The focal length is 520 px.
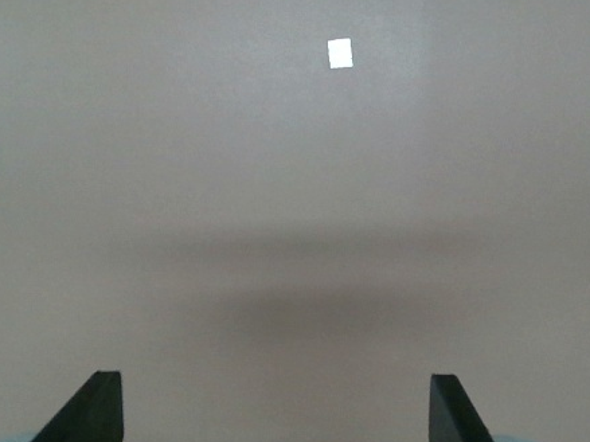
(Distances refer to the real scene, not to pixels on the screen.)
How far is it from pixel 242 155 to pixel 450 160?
229 millimetres

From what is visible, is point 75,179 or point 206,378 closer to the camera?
point 75,179

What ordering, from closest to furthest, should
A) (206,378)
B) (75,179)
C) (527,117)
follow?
(527,117) → (75,179) → (206,378)

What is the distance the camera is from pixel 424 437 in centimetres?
63.5

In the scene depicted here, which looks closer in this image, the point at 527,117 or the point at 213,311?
the point at 527,117

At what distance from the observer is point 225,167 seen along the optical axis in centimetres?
57.9

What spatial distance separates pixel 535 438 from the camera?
0.630 meters

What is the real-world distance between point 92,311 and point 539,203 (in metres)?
0.527

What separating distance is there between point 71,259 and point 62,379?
0.150m

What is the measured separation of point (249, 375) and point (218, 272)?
0.131 meters

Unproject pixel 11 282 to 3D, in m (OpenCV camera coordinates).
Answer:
(-0.330, 0.071, 0.619)

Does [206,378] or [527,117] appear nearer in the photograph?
[527,117]

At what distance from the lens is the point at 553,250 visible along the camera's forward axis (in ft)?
1.901

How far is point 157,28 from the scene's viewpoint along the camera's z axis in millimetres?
551

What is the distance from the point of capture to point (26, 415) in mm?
655

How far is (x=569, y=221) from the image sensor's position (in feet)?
1.875

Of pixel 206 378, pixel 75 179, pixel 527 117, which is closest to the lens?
pixel 527 117

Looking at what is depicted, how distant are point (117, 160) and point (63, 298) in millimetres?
178

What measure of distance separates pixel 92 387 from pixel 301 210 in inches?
17.68

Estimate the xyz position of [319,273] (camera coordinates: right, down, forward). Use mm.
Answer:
(28, 59, 599)

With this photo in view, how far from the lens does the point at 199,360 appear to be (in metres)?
0.629

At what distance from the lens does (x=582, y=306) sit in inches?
23.32

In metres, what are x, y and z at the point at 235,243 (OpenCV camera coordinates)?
(-0.066, 0.025, 0.597)
